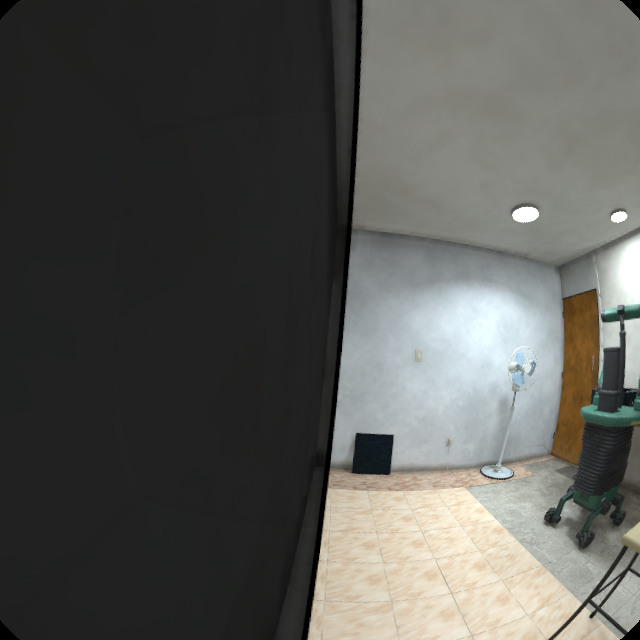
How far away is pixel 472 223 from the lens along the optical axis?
2.101 meters

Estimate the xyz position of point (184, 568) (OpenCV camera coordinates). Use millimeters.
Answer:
(-108, 198, 124)

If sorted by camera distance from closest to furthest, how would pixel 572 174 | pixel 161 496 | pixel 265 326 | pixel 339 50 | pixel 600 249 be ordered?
pixel 161 496, pixel 265 326, pixel 339 50, pixel 572 174, pixel 600 249

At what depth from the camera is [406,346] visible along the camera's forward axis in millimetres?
2453

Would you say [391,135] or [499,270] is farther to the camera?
[499,270]

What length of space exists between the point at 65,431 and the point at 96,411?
0.020 metres

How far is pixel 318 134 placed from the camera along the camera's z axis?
25.49 inches

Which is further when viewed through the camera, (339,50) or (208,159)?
(339,50)

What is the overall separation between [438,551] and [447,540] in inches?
5.49

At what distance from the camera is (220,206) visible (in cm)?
18.6

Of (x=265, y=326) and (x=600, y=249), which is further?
(x=600, y=249)

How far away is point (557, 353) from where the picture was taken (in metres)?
2.301

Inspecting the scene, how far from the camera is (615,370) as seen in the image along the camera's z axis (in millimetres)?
847

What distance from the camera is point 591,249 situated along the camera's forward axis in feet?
5.823

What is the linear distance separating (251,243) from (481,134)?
164.3cm

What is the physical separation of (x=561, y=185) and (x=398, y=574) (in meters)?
2.704

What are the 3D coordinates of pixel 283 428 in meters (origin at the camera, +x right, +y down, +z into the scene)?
(-0.080, 0.238, 0.544)

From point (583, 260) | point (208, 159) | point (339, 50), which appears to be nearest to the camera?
point (208, 159)

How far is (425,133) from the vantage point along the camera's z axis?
1205 mm

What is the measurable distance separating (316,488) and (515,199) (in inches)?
113.20

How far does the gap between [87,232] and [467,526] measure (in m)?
2.148

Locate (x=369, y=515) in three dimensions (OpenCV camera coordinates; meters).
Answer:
(0.350, 1.383, 1.494)

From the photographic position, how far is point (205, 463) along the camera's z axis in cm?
18.7
